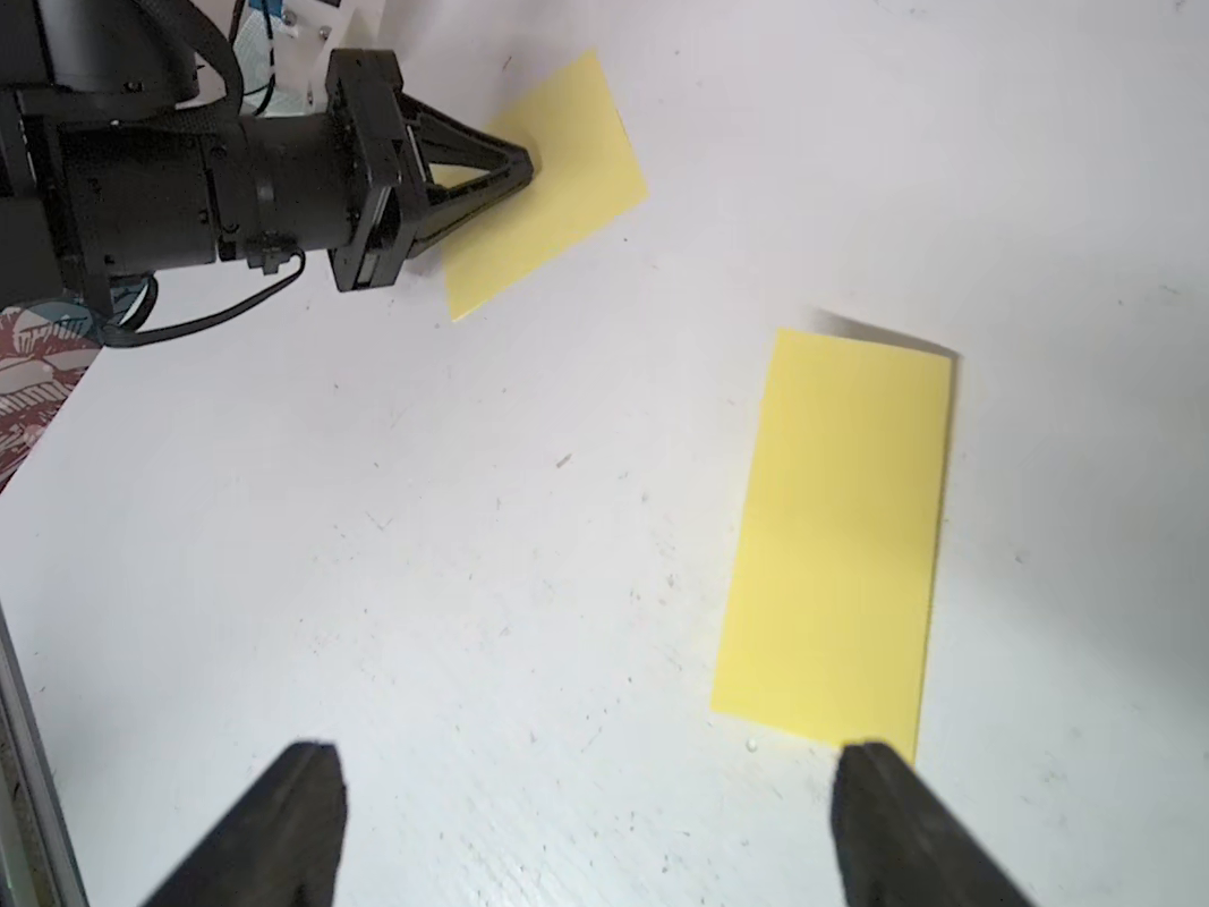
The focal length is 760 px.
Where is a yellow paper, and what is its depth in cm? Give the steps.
Position in the image: (831, 590)
Endpoints: (741, 528), (935, 558)
Apparent size = sqrt((935 - 741)^2 + (558 - 528)^2) = 196 px
Actual size ≈ 5.9 cm
Depth = focal length * actual size / apparent size = 760 * 5.9 / 196 = 22.9 cm
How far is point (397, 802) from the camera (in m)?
0.298
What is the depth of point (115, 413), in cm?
53.5
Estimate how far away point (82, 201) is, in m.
0.287
